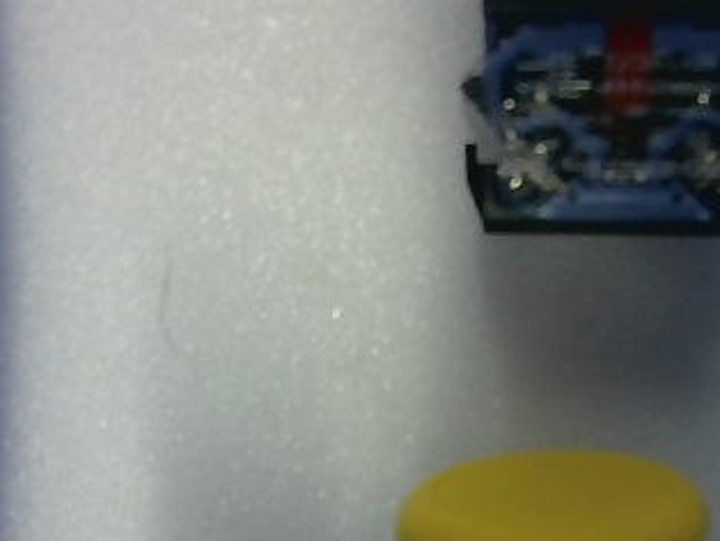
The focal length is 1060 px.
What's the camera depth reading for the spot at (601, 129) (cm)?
11.7

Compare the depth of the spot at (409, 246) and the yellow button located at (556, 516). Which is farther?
spot at (409, 246)

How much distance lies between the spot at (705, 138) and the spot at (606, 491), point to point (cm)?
4.7

